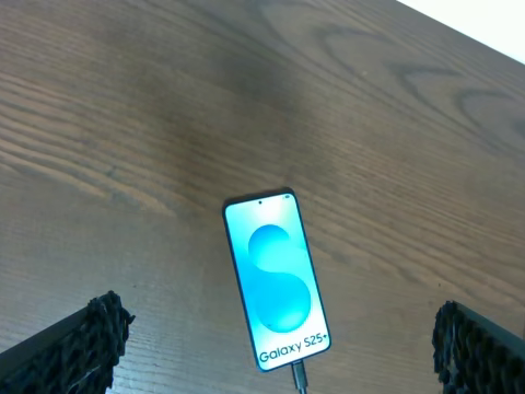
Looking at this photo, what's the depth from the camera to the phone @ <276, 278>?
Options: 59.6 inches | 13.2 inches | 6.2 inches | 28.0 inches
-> 13.2 inches
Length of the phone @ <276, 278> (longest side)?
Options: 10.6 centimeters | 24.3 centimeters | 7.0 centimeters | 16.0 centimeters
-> 16.0 centimeters
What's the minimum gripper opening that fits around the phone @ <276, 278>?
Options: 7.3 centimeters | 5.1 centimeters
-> 7.3 centimeters
